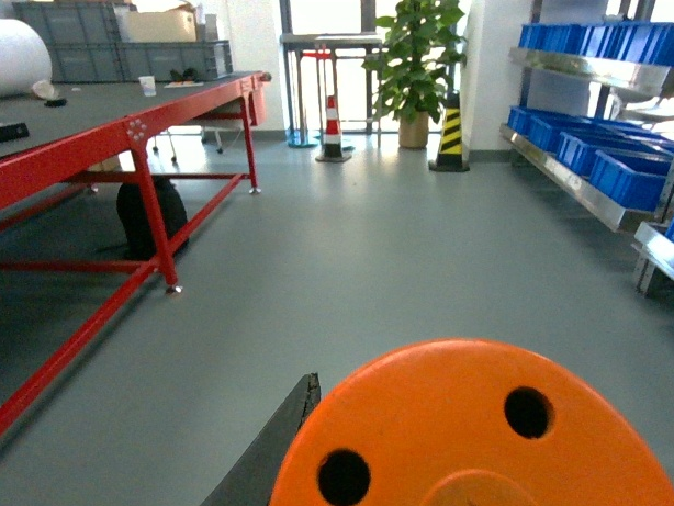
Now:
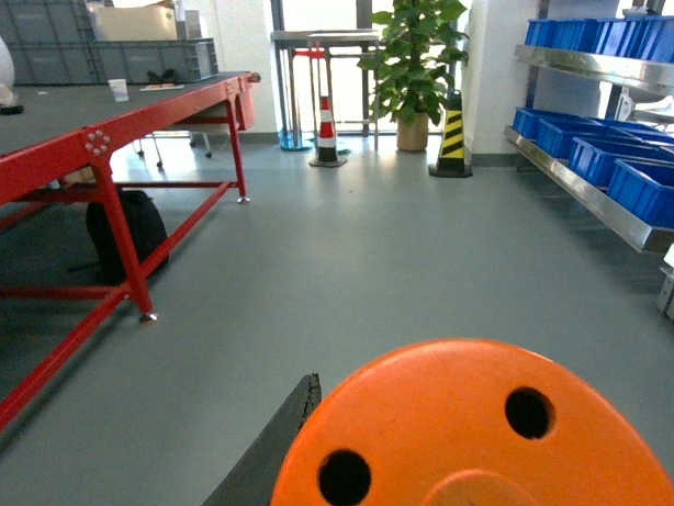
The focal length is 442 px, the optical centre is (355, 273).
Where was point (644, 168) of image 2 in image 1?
[622, 158]
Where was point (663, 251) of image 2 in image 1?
[634, 230]
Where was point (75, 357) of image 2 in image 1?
[111, 321]
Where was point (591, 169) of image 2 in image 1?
[575, 160]
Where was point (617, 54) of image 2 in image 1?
[597, 56]
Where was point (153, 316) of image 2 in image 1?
[177, 289]
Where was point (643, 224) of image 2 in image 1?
[618, 206]
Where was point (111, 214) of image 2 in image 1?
[145, 194]
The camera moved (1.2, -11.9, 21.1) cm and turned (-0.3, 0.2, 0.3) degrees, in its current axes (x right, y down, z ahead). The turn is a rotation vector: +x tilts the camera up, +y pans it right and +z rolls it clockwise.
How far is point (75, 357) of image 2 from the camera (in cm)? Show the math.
Match in image 1: (111, 321)
Lens distortion: small
With the camera's turn undone = (111, 321) rotated by (0.3, -0.2, -0.3) degrees = (109, 320)
Parallax in y = 320 - 357 = -37 px
Pixels from centre = 320 - 273 = 47 px
Depth = (focal length · move down - pixels from centre · move ahead) / parallax = (442 · (-11.9) - 47 · 21.1) / (-37) = (-5259.8 - 991.7) / (-37) = -6251.5 / (-37) = 169.0 cm
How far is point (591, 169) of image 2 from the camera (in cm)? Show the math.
Match in image 1: (575, 160)
Lens distortion: small
With the camera's turn undone = (575, 160) rotated by (0.3, -0.2, -0.3) degrees = (573, 157)
Parallax in x = 573 - 591 = -18 px
Pixels from centre = 573 - 355 = 218 px
Depth = (focal length · move right - pixels from centre · move ahead) / parallax = (442 · 1.2 - 218 · 21.1) / (-18) = (530.4 - 4599.8) / (-18) = -4069.4 / (-18) = 226.1 cm
